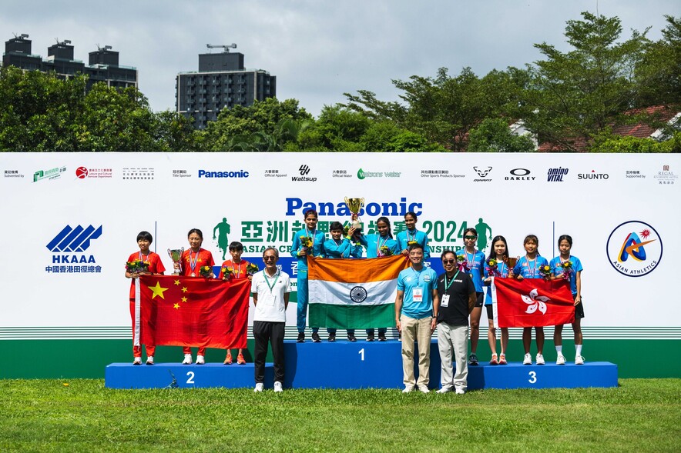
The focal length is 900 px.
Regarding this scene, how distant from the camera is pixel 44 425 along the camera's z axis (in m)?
8.62

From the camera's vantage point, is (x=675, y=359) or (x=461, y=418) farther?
(x=675, y=359)

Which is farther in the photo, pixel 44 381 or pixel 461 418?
pixel 44 381

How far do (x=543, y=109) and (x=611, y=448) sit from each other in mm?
29996

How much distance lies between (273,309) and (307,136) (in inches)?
1095

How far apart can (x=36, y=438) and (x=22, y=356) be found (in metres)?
4.73

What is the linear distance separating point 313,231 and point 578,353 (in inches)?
144

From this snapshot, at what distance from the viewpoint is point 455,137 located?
4275 cm

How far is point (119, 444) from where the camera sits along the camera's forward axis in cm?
777

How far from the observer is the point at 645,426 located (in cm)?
852

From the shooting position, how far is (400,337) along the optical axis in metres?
11.6

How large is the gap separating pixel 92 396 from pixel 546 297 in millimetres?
5654

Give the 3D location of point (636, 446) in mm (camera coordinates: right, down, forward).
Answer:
(2539, 1888, 7691)

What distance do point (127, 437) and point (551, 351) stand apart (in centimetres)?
661

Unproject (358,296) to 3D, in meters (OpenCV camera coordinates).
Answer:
(0.23, 0.90, 11.51)

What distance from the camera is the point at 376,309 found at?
37.8ft

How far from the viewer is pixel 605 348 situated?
1258cm

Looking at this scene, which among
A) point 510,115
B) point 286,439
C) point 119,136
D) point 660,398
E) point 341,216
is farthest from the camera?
point 510,115

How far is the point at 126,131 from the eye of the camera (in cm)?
3148

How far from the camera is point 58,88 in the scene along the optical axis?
3067 centimetres

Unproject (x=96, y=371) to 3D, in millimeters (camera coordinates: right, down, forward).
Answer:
(-3405, 2033, 12531)

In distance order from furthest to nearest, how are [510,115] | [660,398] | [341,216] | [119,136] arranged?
[510,115]
[119,136]
[341,216]
[660,398]
